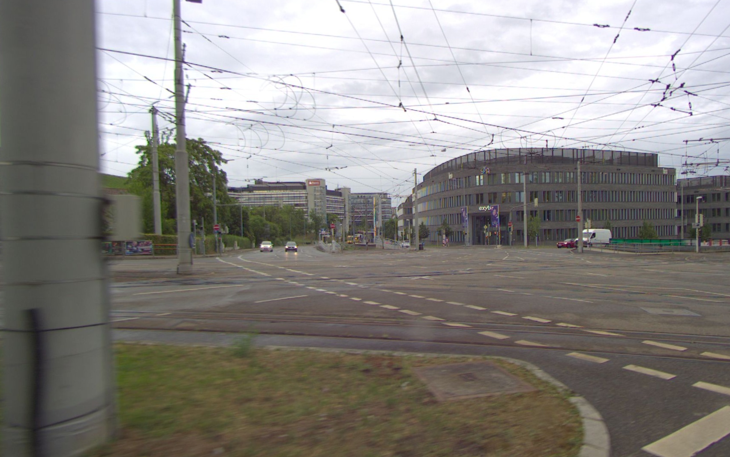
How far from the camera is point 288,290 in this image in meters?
11.0

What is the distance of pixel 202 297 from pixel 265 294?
1.38 meters

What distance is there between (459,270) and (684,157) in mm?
17687

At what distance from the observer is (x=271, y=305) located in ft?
28.3

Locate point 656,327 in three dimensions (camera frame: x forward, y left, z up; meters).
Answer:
(6.65, -4.75, -1.56)

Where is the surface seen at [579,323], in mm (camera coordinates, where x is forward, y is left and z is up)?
(7048, -3678, -1562)

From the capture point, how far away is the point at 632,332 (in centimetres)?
641

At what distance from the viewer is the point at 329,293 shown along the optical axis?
1043 cm

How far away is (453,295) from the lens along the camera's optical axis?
33.2 ft

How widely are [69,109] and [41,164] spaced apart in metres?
0.36

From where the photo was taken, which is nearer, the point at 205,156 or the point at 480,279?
the point at 480,279

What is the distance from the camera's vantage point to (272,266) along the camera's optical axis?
744 inches

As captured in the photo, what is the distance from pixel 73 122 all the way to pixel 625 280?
596 inches

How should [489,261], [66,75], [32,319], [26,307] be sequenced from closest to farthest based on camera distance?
[66,75] → [32,319] → [26,307] → [489,261]

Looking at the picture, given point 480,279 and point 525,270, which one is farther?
point 525,270

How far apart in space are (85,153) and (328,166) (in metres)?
23.8

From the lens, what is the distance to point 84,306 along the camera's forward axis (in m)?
8.72

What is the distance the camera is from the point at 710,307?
869cm

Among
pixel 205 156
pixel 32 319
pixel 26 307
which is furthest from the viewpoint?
pixel 205 156

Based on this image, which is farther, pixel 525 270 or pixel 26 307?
pixel 525 270

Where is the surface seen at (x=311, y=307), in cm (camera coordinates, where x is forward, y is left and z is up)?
(862, 108, -154)

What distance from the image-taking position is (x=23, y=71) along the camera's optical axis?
2.43m

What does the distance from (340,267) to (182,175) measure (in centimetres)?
708
